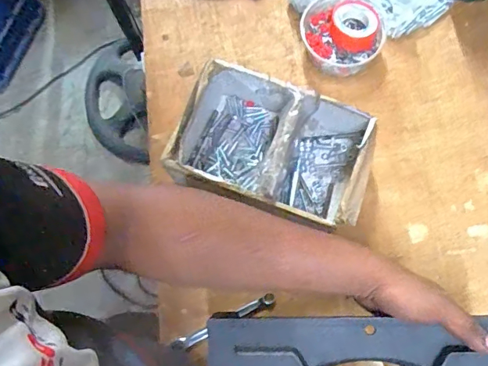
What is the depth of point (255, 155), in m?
0.507
